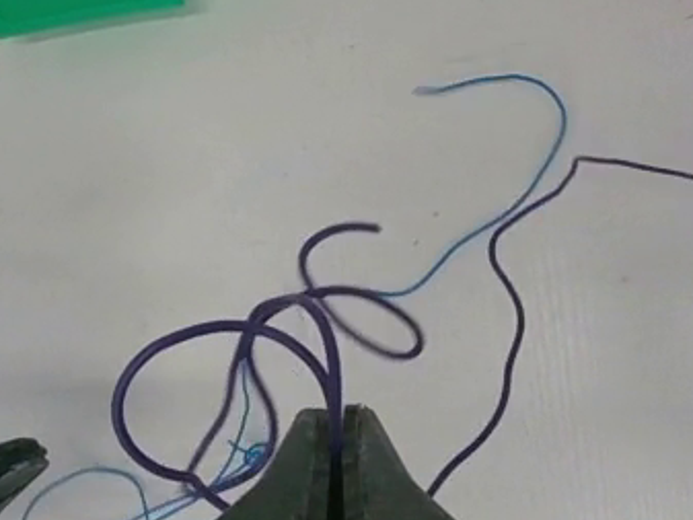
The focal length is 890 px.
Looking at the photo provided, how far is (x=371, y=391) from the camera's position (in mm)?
441

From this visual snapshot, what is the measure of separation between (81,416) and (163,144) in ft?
0.532

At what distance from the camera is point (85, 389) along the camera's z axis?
1.653ft

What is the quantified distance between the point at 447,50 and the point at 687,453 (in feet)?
0.704

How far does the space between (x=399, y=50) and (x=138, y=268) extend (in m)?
0.184

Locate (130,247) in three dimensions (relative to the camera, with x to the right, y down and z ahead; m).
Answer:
(-0.119, -0.006, 0.491)

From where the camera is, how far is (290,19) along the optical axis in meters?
0.455

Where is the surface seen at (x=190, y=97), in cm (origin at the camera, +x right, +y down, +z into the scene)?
(-8.3, -8.5, 47.6)

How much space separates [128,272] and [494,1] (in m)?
0.239

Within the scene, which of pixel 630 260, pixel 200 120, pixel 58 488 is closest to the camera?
pixel 630 260

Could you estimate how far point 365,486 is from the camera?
0.340ft

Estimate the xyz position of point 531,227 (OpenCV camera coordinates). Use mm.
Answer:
(85, -15, 412)

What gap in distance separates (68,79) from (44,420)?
197mm

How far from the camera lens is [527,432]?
0.412 meters

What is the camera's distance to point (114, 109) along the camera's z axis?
0.494m

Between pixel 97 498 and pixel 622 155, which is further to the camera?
pixel 97 498

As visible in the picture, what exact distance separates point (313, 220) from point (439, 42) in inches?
4.16

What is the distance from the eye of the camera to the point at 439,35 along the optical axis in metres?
0.427

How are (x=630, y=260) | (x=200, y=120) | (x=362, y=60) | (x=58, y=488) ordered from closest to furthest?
1. (x=630, y=260)
2. (x=362, y=60)
3. (x=200, y=120)
4. (x=58, y=488)

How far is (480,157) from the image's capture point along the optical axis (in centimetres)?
42.0

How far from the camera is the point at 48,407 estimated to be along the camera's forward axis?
20.22 inches

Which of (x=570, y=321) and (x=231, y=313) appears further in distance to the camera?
(x=231, y=313)

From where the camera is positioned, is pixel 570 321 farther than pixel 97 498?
No
